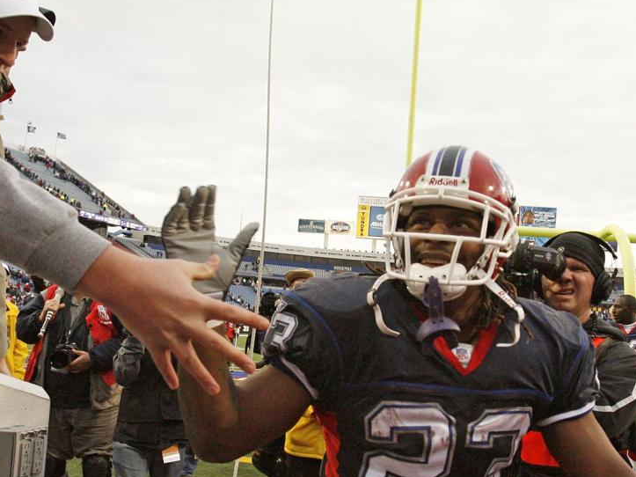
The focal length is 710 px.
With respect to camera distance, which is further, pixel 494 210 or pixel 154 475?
pixel 154 475

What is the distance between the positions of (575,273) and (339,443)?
6.72ft

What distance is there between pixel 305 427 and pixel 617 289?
3742 cm

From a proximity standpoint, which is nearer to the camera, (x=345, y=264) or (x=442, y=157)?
(x=442, y=157)

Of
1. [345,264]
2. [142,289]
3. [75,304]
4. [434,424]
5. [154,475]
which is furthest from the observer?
[345,264]

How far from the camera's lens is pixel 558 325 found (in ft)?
6.35

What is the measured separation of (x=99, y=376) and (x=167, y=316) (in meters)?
4.16

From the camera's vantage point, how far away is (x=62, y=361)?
176 inches

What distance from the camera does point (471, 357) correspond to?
1.79m

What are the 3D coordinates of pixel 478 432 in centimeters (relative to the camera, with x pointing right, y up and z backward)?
(38, -46, -172)

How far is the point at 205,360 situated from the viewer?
4.74ft

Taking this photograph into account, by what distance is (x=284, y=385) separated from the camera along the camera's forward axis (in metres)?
1.73

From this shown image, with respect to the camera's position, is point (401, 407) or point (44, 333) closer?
point (401, 407)

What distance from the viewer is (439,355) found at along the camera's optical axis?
5.76 feet

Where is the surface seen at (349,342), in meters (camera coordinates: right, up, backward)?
(0.08, -0.26, -1.75)

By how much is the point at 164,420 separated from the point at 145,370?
1.00 feet

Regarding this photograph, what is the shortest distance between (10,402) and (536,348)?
127 cm

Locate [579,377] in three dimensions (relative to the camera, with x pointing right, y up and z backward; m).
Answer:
(0.68, -0.36, -1.90)

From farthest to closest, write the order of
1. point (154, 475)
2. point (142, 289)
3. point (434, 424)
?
1. point (154, 475)
2. point (434, 424)
3. point (142, 289)

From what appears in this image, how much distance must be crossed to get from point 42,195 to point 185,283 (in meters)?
0.21

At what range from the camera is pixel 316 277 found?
199cm

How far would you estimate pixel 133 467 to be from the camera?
4023 mm

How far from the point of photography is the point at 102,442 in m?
4.73
